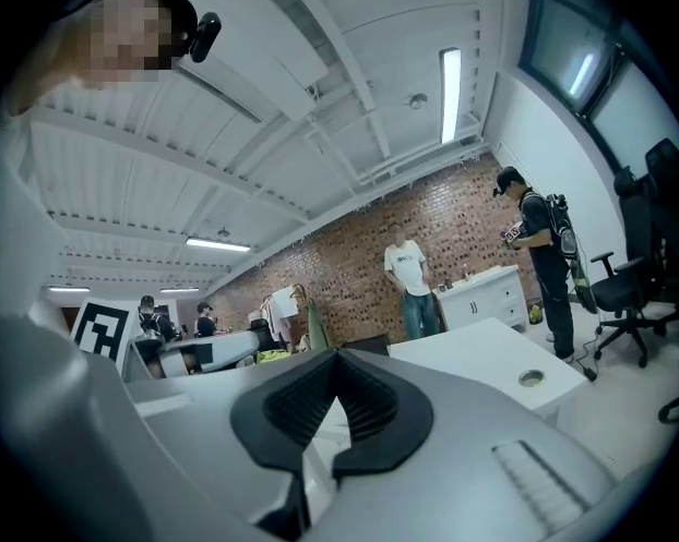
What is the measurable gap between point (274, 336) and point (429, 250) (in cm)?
266.5

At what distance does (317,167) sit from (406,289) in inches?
77.47

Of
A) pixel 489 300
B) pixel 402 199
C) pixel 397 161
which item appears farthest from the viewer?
pixel 402 199

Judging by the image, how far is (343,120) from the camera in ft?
4.616

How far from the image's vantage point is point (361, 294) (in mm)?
2492

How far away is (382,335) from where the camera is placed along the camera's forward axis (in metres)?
0.777

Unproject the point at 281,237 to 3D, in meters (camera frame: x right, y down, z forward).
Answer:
(-1.219, -0.706, 3.293)

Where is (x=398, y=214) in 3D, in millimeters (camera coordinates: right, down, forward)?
(876, -835, 2273)

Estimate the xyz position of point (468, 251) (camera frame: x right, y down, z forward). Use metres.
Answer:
(1.708, -0.256, 1.843)

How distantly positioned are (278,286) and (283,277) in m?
0.218

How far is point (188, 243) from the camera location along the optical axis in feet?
6.248

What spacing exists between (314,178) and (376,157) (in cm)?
94.3

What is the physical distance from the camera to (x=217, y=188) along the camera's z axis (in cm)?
171.0

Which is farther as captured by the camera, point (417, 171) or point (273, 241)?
point (273, 241)

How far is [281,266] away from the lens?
10.688ft

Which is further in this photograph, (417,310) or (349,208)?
(349,208)

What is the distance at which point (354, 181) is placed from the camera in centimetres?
243.4

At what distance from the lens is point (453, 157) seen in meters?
1.812

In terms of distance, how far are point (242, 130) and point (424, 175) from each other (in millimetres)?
2389

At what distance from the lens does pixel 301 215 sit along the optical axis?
2852mm

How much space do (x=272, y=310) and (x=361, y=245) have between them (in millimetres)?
1794

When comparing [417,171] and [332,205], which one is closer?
[417,171]

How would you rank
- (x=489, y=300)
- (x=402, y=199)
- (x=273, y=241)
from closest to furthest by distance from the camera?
1. (x=489, y=300)
2. (x=402, y=199)
3. (x=273, y=241)
